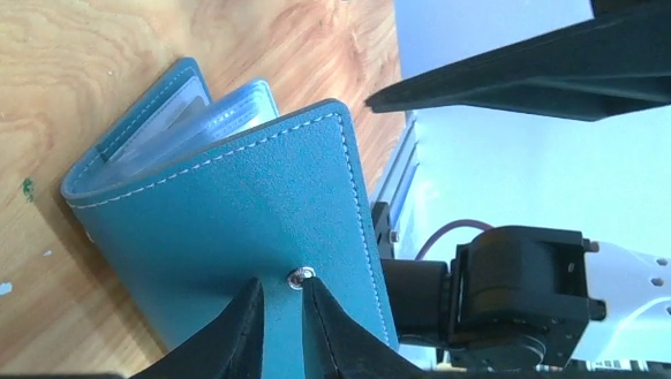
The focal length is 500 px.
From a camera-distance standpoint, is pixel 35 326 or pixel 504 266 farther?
pixel 504 266

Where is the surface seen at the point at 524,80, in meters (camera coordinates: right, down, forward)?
(0.044, -0.026, 0.125)

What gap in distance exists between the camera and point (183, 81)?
0.572 ft

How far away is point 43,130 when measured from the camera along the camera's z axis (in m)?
0.121

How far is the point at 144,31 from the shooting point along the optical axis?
6.29 inches

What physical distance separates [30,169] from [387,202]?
0.355 metres

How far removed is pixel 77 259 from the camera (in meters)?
0.130

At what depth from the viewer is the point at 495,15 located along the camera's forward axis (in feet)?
1.815

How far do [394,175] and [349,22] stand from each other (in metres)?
0.191

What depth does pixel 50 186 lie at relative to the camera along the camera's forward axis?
0.402ft

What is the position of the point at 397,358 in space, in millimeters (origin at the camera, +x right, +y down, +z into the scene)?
(10, 28, 83)

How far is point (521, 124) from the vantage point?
604 mm

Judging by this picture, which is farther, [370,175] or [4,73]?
[370,175]

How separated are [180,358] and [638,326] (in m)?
0.297

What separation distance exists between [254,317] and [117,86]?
0.282ft

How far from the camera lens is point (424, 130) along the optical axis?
0.647 m

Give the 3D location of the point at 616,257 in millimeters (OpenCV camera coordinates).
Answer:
(172, 43, 322)

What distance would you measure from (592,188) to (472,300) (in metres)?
0.368

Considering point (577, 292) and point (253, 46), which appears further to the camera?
point (577, 292)

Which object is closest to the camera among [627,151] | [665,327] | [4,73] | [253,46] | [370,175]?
[4,73]

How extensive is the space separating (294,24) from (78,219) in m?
0.190

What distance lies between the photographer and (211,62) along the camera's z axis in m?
0.197

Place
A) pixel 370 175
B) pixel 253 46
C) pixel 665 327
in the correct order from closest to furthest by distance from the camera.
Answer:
pixel 253 46
pixel 665 327
pixel 370 175
